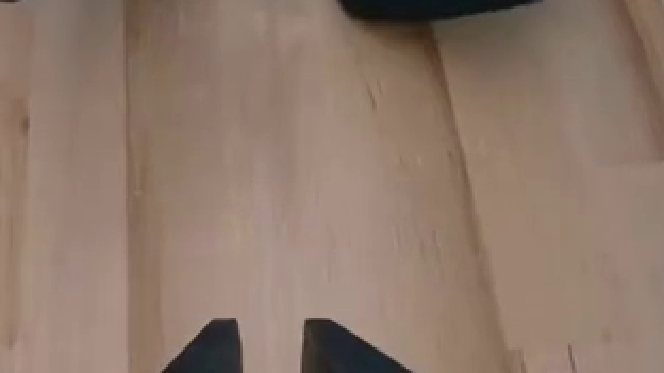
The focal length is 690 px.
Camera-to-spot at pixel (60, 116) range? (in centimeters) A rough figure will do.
30
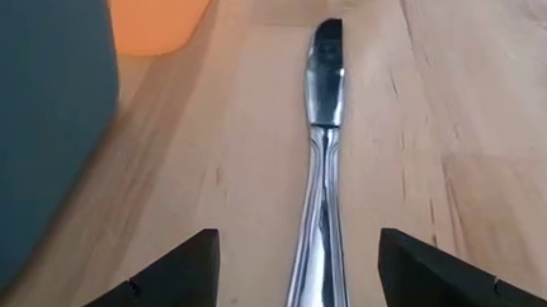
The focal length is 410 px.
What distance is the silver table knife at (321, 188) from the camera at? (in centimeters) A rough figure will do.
15
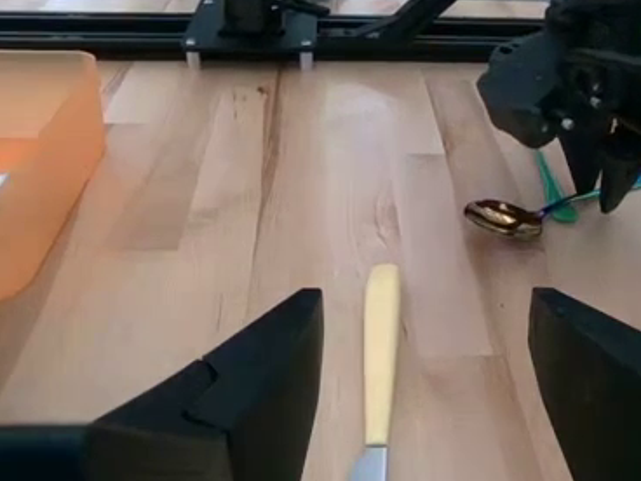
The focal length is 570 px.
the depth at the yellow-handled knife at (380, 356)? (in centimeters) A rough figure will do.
29
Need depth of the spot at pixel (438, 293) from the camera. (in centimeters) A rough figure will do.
32
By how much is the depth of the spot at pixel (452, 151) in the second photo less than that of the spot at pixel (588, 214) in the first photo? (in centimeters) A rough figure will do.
11
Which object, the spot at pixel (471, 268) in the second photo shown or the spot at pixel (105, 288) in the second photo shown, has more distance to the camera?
spot at pixel (105, 288) in the second photo shown
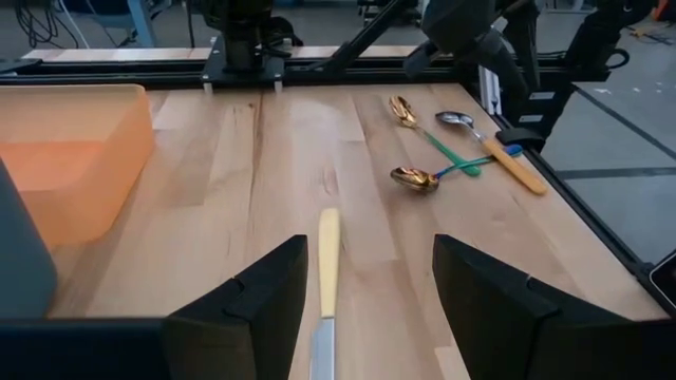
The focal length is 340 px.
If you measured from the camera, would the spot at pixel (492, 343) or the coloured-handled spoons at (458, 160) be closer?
spot at pixel (492, 343)
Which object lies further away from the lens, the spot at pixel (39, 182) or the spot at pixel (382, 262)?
spot at pixel (39, 182)
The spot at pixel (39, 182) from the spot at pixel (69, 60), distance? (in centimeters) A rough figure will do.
32
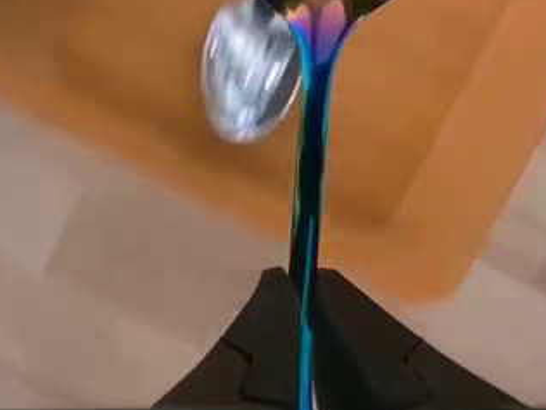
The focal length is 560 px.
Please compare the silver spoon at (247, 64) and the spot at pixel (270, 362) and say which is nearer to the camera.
spot at pixel (270, 362)
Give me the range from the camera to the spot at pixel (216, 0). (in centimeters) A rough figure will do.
24
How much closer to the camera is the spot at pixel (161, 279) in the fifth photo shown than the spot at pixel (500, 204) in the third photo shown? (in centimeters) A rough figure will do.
9
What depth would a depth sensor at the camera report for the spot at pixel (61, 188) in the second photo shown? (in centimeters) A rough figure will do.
14
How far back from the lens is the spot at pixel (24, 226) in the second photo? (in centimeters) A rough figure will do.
12
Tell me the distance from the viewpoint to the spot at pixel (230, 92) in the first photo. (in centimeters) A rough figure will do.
30
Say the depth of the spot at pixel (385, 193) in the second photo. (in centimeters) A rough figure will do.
15
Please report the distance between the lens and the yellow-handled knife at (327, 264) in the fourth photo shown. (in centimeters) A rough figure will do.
28
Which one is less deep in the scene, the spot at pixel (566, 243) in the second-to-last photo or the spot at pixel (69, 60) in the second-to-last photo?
spot at pixel (566, 243) in the second-to-last photo
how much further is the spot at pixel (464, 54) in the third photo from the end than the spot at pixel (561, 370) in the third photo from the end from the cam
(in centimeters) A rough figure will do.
45
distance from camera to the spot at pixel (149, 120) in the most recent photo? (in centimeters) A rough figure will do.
24
